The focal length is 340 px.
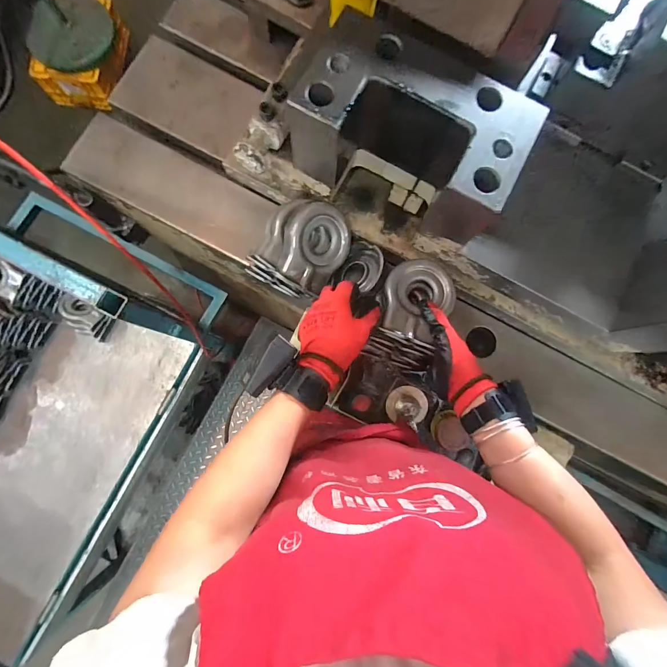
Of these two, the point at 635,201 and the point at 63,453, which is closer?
the point at 635,201

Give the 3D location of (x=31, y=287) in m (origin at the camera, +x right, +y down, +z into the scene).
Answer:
(-0.711, -0.108, 0.810)

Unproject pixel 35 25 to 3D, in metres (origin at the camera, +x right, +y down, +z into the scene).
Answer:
(-1.278, -1.320, 1.506)

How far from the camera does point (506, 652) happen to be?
14.8cm

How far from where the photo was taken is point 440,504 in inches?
9.92

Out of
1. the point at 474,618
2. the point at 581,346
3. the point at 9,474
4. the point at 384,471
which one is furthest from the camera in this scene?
the point at 9,474

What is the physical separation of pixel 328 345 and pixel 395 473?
15.5 centimetres

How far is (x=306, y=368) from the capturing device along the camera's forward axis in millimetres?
379

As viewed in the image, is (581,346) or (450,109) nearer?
(450,109)

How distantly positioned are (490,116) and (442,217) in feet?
0.422

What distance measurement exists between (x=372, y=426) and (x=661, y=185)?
513 mm

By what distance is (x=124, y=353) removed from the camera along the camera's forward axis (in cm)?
92.0

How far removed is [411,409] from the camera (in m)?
0.529

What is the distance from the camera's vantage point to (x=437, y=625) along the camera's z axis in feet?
0.511

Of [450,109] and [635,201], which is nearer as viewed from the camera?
[450,109]

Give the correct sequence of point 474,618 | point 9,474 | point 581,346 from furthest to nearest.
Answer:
point 9,474 → point 581,346 → point 474,618

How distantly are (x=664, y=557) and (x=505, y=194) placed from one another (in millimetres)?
1831

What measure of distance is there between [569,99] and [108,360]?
1.086 m

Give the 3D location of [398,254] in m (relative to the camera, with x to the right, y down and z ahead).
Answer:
(0.101, -0.122, 0.529)

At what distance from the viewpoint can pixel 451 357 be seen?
419mm

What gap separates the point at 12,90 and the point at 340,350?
246.8cm

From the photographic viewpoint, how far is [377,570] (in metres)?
0.180

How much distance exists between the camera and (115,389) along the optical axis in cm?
90.8
